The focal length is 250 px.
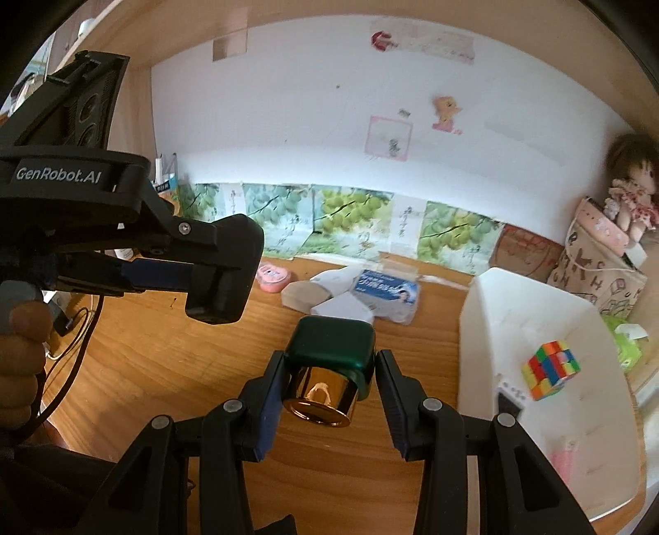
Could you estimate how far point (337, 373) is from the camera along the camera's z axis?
91 millimetres

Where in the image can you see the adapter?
(63, 322)

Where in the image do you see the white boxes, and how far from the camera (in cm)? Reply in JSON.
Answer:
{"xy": [344, 308], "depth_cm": 30.4}

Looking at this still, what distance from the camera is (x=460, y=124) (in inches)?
12.13

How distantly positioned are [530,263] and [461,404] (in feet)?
1.25

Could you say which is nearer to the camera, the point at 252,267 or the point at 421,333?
the point at 252,267

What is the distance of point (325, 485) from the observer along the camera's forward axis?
0.579 feet

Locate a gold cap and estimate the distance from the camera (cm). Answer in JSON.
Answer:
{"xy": [319, 397], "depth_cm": 8.6}

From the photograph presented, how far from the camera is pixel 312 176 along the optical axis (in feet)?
1.43

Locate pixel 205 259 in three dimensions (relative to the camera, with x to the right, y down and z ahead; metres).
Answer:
(-0.053, -0.013, 0.095)

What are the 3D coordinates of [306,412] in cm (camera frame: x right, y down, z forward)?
(-1.1, 4.9, 9.5)

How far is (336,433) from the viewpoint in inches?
8.54

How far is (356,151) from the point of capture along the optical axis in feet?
1.27

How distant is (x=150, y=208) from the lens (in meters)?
0.06

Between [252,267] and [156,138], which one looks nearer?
[252,267]

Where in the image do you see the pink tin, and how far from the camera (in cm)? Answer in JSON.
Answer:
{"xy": [273, 276], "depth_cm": 36.7}

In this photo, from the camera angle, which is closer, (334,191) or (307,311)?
(307,311)

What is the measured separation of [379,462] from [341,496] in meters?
0.05

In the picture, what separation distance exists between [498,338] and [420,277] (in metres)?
0.17

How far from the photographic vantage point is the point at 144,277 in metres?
0.12

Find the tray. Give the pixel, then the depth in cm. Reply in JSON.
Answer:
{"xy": [527, 313], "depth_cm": 29.9}

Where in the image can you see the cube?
(550, 368)

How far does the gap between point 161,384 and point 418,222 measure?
0.48 m
